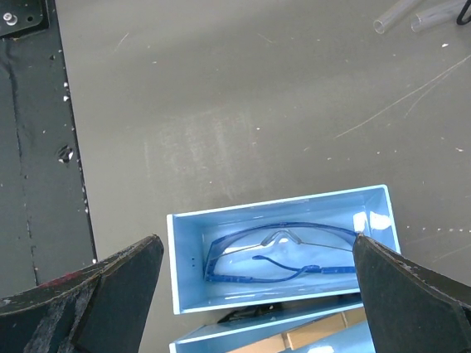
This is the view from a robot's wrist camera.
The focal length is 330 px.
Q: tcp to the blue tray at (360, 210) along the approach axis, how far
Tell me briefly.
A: 107 mm ahead.
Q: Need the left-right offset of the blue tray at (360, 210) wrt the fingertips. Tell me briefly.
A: From here, 92 mm right.
